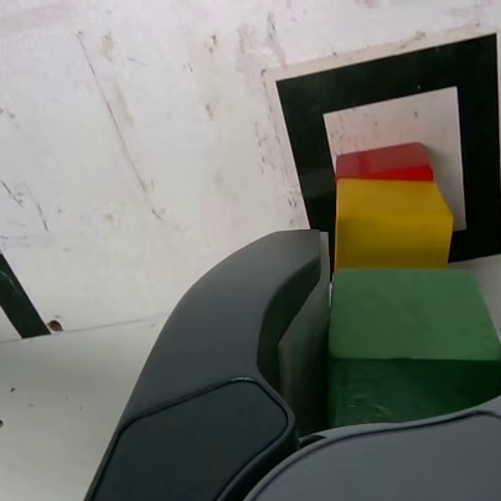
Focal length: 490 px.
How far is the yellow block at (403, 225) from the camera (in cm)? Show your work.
Physical span: about 4.1 cm
Endpoints: (336, 223), (452, 227)
Span in the image = sqrt((452 - 336)^2 + (227 - 223)^2) = 116 px
Depth = focal length * physical span / span in the image = 490 * 4.1 / 116 = 17.3 cm
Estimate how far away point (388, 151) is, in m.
0.221
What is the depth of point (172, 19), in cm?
20.5
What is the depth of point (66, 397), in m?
0.320
